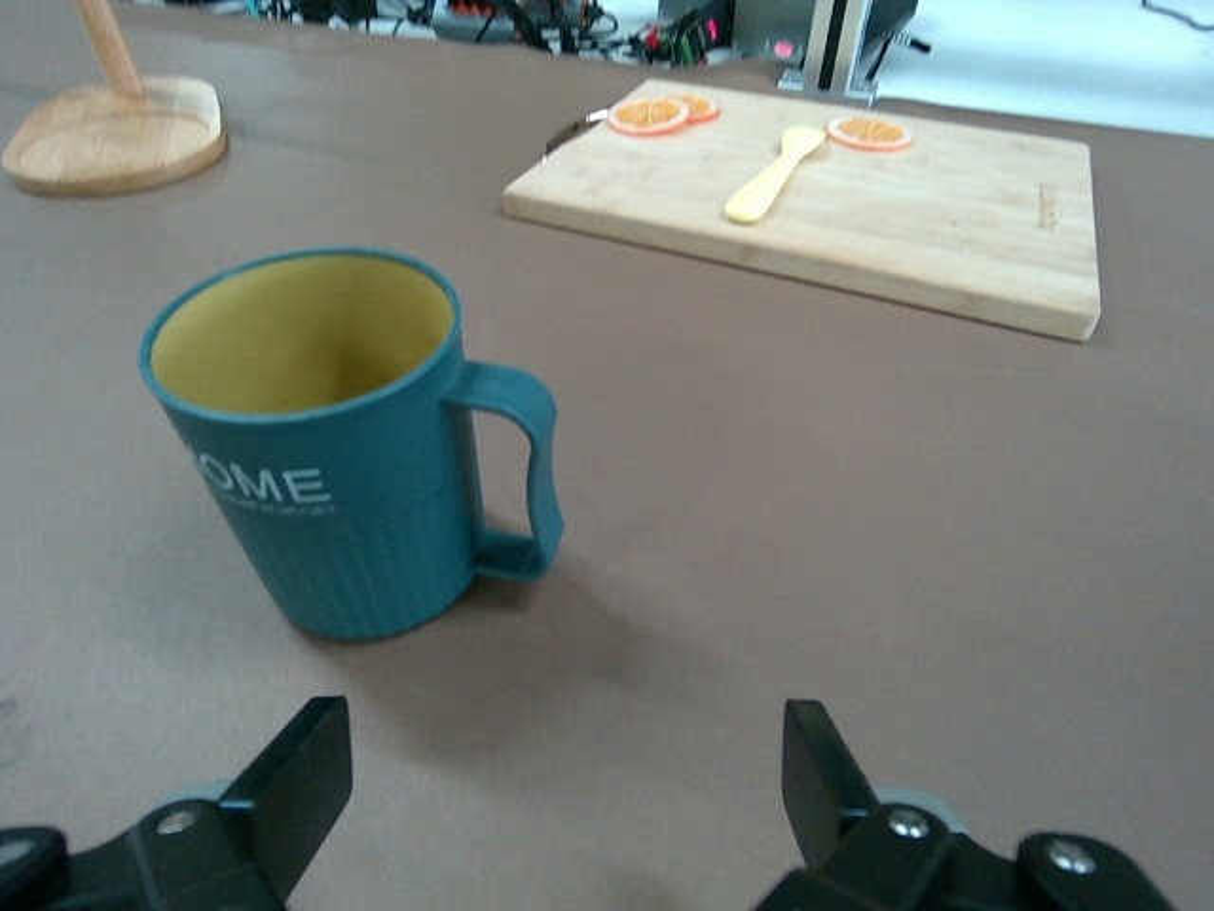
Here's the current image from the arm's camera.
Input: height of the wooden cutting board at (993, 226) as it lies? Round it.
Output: 2 cm
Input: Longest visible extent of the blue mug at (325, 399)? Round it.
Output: 12 cm
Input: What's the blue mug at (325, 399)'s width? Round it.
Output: 8 cm
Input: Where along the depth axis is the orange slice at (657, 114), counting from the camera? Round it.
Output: 52 cm
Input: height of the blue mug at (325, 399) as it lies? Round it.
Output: 9 cm
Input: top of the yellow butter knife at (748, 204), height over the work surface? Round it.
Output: 3 cm
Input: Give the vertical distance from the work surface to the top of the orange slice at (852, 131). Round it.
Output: 2 cm
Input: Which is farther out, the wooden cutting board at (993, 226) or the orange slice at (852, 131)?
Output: the orange slice
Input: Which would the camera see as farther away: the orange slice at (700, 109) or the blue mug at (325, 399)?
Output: the orange slice
